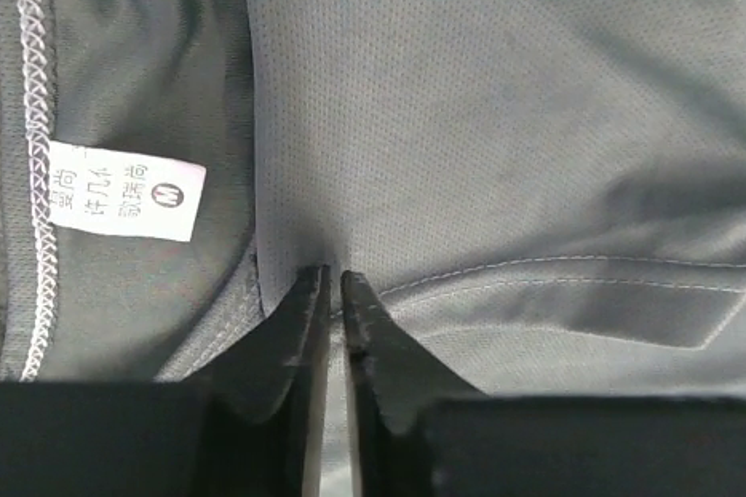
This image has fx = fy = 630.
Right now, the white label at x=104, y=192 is 0.06 meters from the gripper tips.
